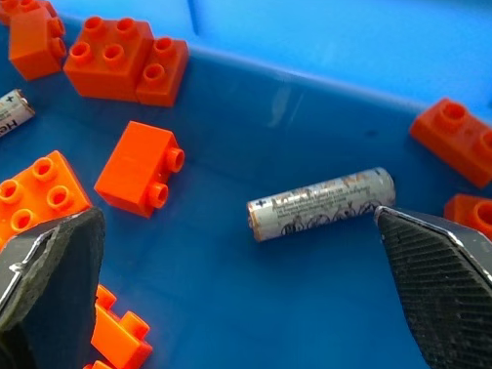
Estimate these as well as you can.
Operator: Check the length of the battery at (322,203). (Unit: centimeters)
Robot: About 4.8 centimeters, I think.
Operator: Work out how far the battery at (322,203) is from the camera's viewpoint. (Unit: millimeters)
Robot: Close to 124 millimeters.
